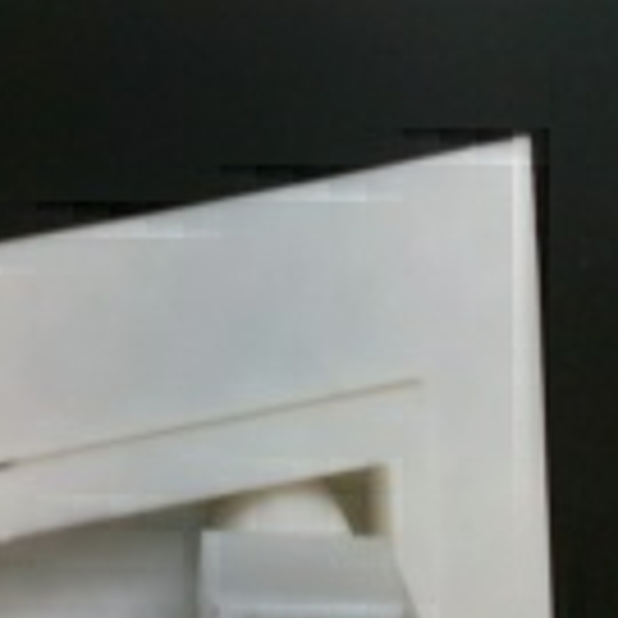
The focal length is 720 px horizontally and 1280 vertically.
The camera sees point (89,249) at a depth of 0.11 m.
The photo places point (611,437) at a depth of 0.15 m.
Point (38,437) sits 0.11 m from the camera.
Point (350,418) has a depth from the camera of 0.12 m.
